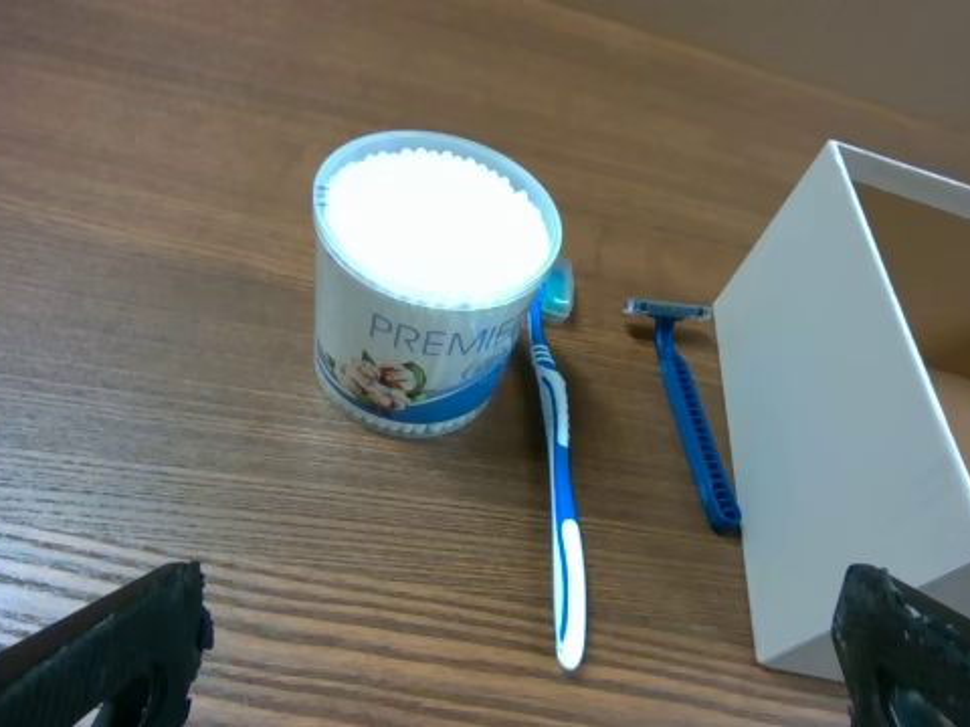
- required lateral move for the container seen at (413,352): Left
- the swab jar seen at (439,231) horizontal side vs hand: Left
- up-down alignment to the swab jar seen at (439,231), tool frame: 19 mm up
